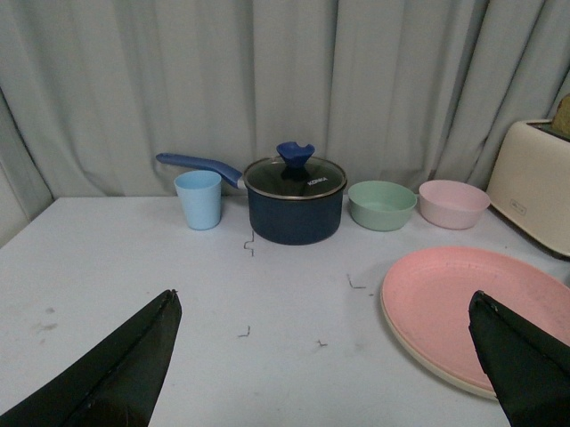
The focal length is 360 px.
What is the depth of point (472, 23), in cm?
55.1
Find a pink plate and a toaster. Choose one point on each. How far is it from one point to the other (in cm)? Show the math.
Pink plate: pixel (430, 285), depth: about 48.1 cm
Toaster: pixel (529, 184), depth: about 58.1 cm
Difference in the image plane: about 25.3 cm
Depth difference = 58.1 - 48.1 = 10.0 cm
Distance = sqrt(difference in the image plane^2 + depth difference^2) = sqrt(25.3^2 + 10.0^2) = 27.2 cm
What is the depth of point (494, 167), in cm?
66.1
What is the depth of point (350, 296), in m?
0.472
